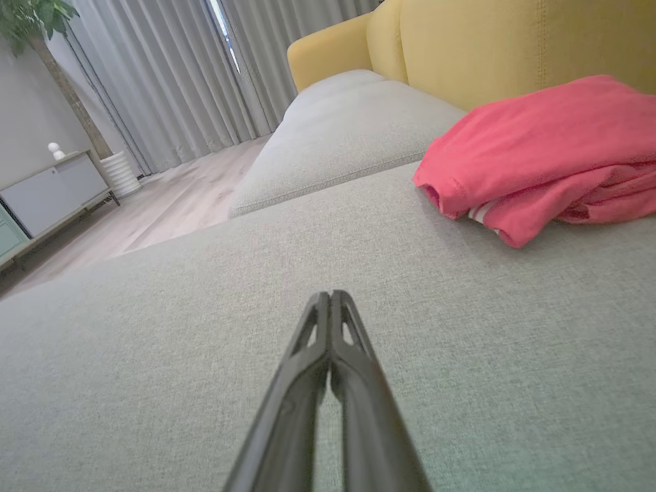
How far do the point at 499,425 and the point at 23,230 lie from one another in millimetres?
2692

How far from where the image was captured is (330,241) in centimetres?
31.3

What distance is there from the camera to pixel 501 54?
601 mm

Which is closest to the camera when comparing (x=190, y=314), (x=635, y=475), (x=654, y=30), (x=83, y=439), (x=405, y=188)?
(x=635, y=475)

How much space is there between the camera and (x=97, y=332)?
306 millimetres

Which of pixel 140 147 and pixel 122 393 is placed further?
pixel 140 147

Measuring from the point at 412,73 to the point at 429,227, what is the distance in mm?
1303

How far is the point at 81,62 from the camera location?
3.404m

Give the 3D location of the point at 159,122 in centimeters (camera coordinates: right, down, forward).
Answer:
(-176.7, -129.6, 366.7)

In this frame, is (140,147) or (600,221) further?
(140,147)

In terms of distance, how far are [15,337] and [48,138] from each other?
3294mm

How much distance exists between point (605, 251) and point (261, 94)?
3.756m

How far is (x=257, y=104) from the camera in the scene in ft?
11.763

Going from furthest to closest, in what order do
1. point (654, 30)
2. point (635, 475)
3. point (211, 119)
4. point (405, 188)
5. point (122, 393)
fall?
point (211, 119) > point (654, 30) > point (405, 188) > point (122, 393) > point (635, 475)

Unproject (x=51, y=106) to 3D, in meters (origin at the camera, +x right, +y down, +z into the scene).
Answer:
(-2.372, -1.194, 2.937)

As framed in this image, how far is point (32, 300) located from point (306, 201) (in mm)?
403

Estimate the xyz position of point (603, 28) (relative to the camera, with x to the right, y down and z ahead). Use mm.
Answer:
(387, -306, 488)

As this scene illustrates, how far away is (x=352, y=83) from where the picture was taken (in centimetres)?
176.0

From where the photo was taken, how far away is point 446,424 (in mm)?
155

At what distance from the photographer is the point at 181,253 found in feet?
1.345

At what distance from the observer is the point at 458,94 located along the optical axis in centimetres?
86.4

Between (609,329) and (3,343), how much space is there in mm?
540

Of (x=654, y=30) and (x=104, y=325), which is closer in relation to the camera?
(x=104, y=325)
